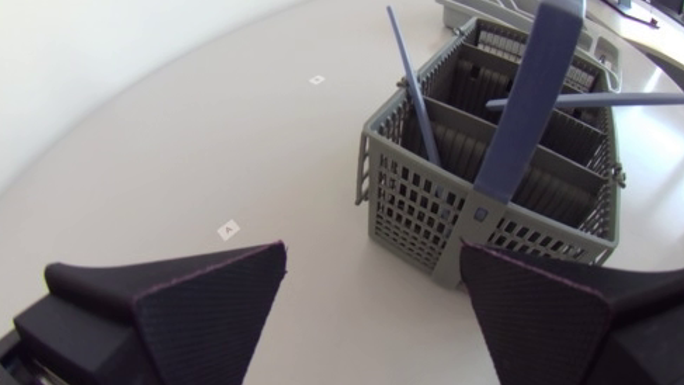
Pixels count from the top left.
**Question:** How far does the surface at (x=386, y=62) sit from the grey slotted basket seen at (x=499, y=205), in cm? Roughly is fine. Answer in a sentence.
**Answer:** Measured point to point, the grey slotted basket seen at (x=499, y=205) and the surface at (x=386, y=62) are 35 centimetres apart.

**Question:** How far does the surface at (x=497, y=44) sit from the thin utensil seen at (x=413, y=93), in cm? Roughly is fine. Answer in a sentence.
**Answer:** Measured point to point, the thin utensil seen at (x=413, y=93) and the surface at (x=497, y=44) are 16 centimetres apart.

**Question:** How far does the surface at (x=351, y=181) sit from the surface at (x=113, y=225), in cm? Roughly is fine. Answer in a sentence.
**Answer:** Measured point to point, the surface at (x=113, y=225) and the surface at (x=351, y=181) are 26 centimetres apart.

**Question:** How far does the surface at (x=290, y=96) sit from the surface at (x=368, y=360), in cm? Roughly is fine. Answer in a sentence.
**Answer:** Measured point to point, the surface at (x=368, y=360) and the surface at (x=290, y=96) are 31 centimetres apart.

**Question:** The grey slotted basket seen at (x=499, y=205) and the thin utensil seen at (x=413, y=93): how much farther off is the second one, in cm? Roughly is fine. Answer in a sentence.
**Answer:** The distance from the camera to the thin utensil seen at (x=413, y=93) exceeds that to the grey slotted basket seen at (x=499, y=205) by 5 centimetres.

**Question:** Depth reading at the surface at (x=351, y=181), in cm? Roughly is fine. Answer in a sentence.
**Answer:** The camera sees the surface at (x=351, y=181) at a depth of 30 centimetres.

